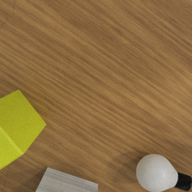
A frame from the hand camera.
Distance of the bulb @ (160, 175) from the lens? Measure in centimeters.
16.2 centimeters.
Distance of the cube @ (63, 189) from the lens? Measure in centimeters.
17.1 centimeters.
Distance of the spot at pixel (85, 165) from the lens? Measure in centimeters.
19.1 centimeters.
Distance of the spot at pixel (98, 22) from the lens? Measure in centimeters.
16.8 centimeters.
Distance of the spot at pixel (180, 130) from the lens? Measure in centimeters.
18.1 centimeters.
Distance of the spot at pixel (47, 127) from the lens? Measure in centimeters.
18.6 centimeters.
